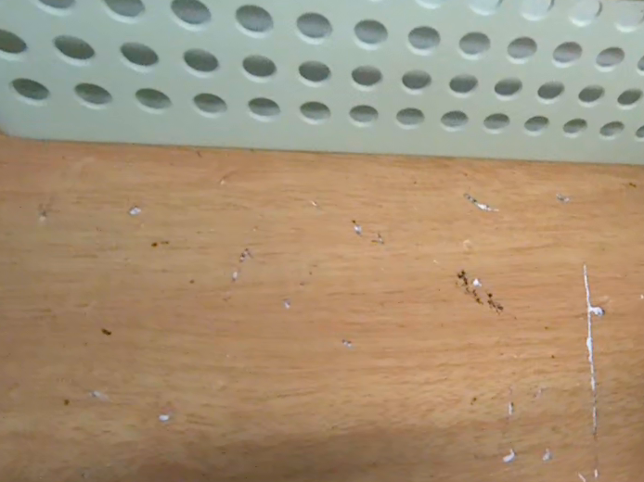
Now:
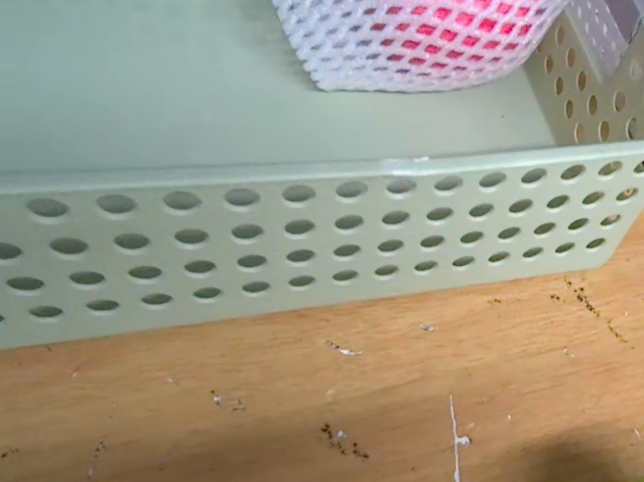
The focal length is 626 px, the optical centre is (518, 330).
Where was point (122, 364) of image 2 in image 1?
[268, 181]
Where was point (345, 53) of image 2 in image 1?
out of view
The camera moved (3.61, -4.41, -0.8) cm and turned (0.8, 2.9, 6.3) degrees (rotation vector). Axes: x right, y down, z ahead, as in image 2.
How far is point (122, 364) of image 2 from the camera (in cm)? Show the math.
Same point in image 1: (268, 181)
Lens distortion: small, but non-square pixels can throw off triangulation
Depth ≈ 21.0 cm
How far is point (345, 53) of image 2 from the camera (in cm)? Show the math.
Same point in image 1: out of view, so can't triangulate
Depth ≈ 26.3 cm
